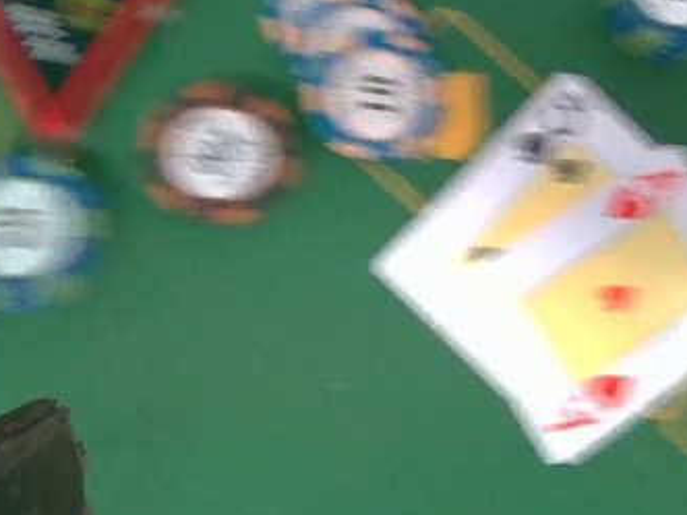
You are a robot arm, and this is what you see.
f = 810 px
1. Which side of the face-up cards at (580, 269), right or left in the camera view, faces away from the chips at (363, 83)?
Right
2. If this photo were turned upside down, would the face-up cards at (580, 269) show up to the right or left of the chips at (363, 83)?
Left
